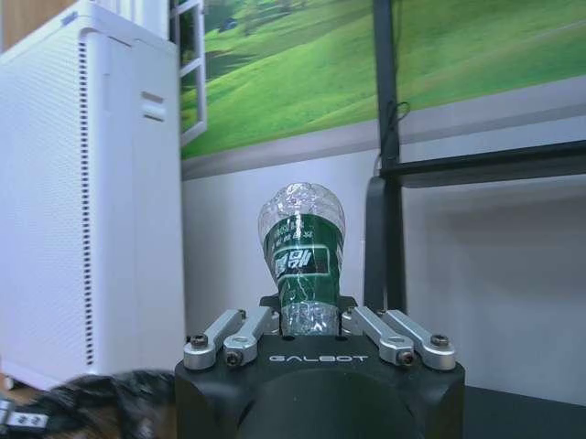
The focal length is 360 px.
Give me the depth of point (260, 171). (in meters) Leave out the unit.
1.234
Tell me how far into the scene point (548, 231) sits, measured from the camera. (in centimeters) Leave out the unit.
79.3
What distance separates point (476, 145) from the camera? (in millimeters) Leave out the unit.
870
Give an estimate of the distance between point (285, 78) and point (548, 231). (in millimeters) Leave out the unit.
864
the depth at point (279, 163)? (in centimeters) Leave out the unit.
119.0
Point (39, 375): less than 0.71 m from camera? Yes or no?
no
